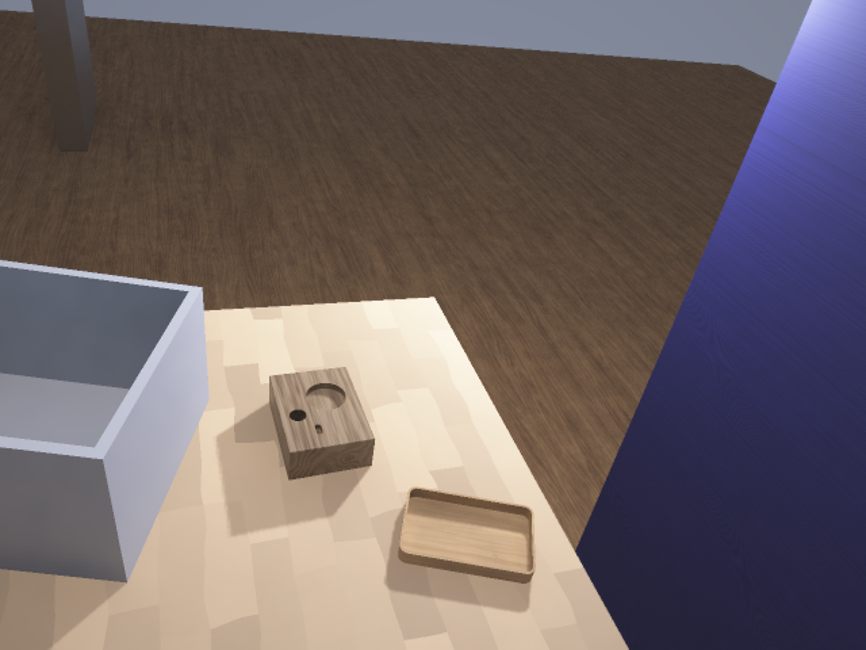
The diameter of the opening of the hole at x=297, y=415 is 1.3 cm.
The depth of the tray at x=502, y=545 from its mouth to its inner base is 0.9 cm.
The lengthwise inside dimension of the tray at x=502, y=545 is 9.0 cm.
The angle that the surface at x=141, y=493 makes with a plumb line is 0 degrees.
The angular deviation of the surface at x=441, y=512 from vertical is 90 degrees.
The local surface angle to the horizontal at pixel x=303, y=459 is 90 degrees.
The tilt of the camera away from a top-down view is 55 degrees.
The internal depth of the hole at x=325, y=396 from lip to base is 0.6 cm.
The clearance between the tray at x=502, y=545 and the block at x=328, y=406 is 4.1 cm.
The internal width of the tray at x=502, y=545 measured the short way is 5.5 cm.
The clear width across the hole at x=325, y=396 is 3.2 cm.
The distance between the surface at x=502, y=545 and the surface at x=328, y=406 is 17.0 cm.
